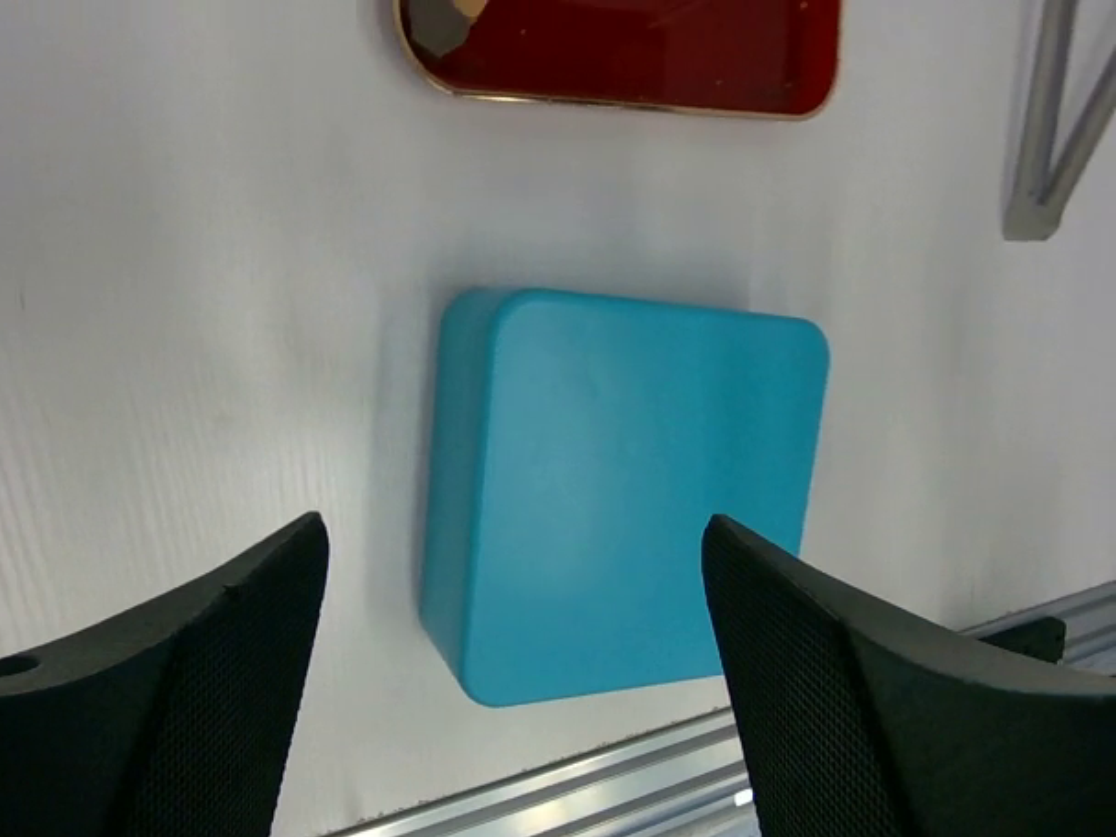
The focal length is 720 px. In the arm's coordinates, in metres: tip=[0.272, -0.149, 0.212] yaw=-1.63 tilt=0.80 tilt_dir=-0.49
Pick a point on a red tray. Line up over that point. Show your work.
Red tray: at (702, 55)
Going straight down, the gripper lands at: (344, 418)
Gap right in the picture ≈ 0.185 m
Gap up in the picture ≈ 0.178 m
Picture right, in the arm's axes = (cos(yaw), sin(yaw)) = (cos(-1.63), sin(-1.63)) = (-0.059, -0.998)
Picture up, in the arm's axes = (-sin(yaw), cos(yaw)) = (0.998, -0.059)
Move = gap right × picture right + gap up × picture up = 0.185 × (-0.059, -0.998) + 0.178 × (0.998, -0.059) = (0.167, -0.195) m
Goal = tip + move = (0.272, -0.149) + (0.167, -0.195) = (0.439, -0.344) m
Length of the move = √(0.167² + (-0.195)²) = 0.257 m
Lined up before the move (within 0.02 m)? 0.257 ≥ 0.02, so no
